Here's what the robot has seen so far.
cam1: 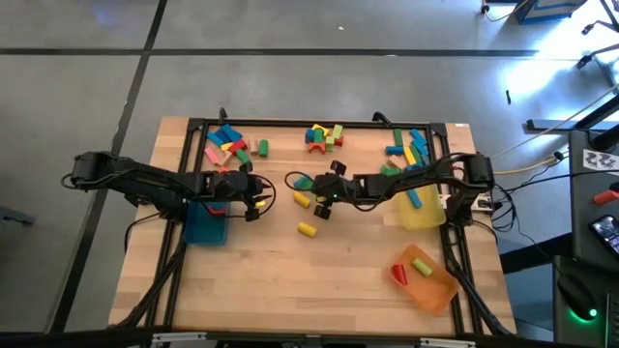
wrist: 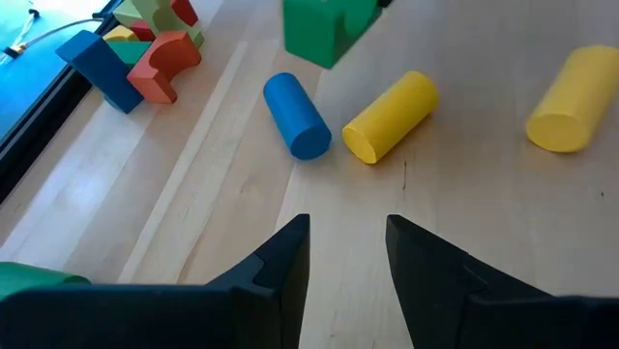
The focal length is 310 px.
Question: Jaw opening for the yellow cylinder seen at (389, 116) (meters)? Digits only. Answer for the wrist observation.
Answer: 0.028

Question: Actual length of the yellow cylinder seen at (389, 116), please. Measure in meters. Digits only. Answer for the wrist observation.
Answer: 0.066

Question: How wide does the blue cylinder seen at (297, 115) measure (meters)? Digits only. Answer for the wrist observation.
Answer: 0.028

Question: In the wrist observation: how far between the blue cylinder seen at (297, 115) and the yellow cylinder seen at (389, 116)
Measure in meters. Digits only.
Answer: 0.058

